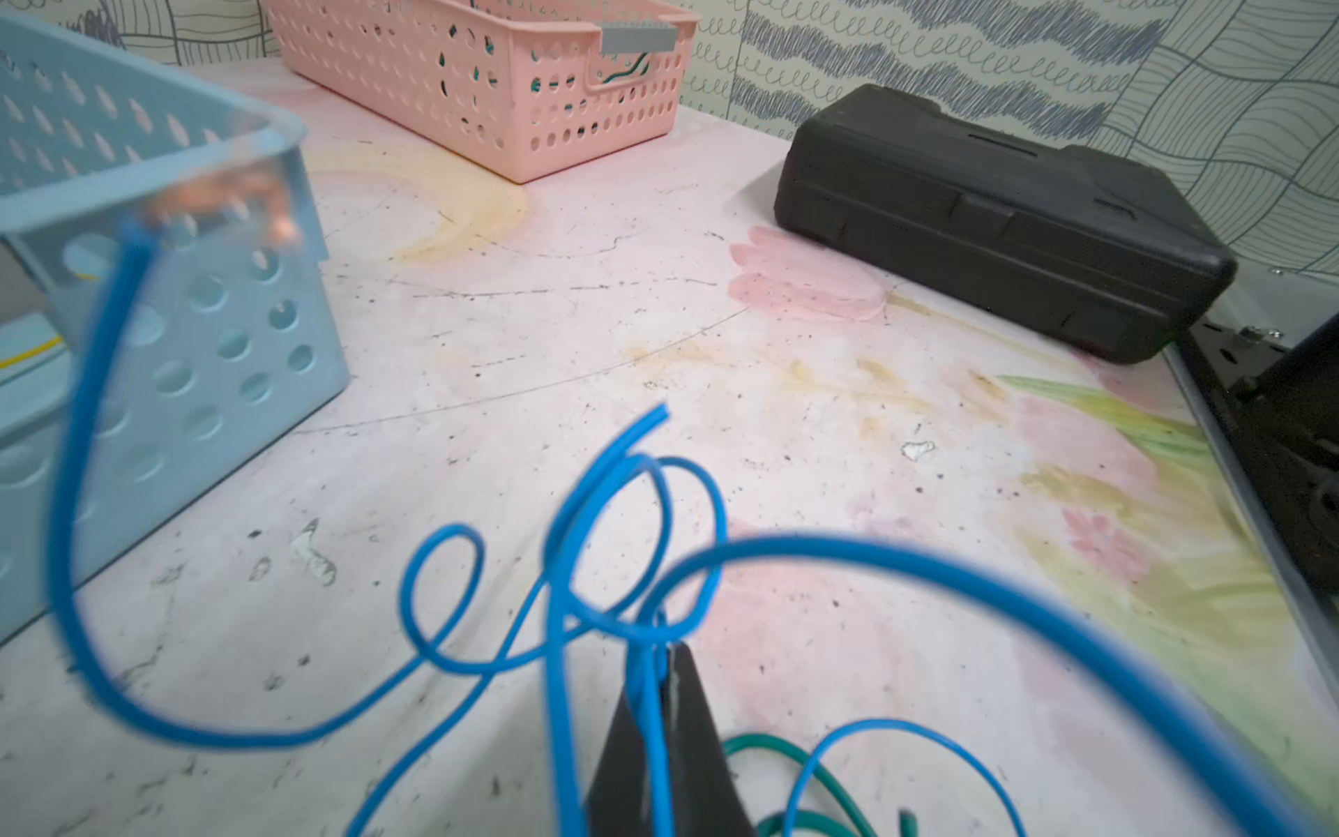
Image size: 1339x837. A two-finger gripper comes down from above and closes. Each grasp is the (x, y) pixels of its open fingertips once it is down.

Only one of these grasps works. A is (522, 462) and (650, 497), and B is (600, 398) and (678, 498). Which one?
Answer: B

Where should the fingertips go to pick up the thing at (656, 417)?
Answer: [[606, 423], [671, 465]]

